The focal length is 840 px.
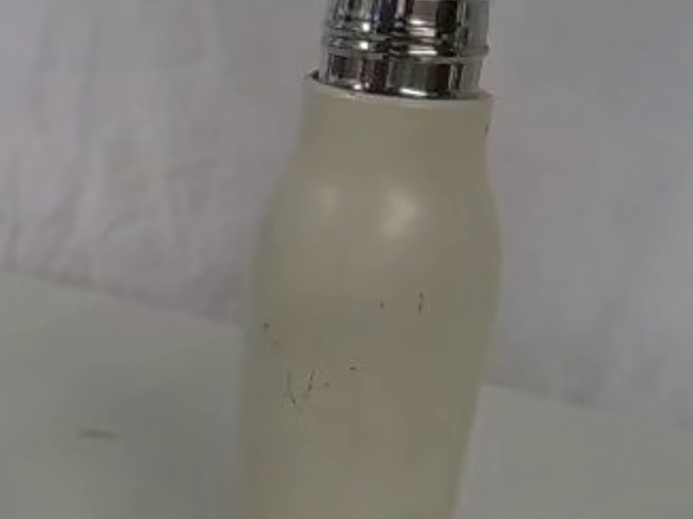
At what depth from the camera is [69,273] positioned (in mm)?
650

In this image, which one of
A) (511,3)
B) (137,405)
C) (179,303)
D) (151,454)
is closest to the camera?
(151,454)

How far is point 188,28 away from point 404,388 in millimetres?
431

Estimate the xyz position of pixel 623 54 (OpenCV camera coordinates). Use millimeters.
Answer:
(159, -118, 510)

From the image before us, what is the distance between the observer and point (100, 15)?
1.909ft

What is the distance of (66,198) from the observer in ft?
2.072

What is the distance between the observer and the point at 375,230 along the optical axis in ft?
0.636

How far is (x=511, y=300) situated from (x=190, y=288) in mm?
232

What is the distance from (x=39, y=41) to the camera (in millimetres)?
601

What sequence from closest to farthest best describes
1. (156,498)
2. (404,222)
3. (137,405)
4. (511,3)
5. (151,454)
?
(404,222) → (156,498) → (151,454) → (137,405) → (511,3)

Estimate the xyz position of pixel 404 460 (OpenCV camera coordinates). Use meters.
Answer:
(0.014, 0.050, 0.207)

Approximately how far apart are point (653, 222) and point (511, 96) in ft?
0.380

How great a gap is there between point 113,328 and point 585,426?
1.019 ft

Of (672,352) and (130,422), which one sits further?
(672,352)

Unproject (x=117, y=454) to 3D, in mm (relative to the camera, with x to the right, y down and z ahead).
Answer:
(-117, 100, 415)

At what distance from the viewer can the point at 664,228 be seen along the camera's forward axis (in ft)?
1.753

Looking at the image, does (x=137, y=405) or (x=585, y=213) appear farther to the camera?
(x=585, y=213)

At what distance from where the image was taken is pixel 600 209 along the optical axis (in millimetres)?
540

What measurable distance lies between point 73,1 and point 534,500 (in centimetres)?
44.8

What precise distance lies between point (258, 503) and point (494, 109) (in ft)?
1.197

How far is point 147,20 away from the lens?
0.574 m

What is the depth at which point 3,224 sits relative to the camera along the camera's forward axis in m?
0.654

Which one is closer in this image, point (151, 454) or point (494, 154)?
point (151, 454)
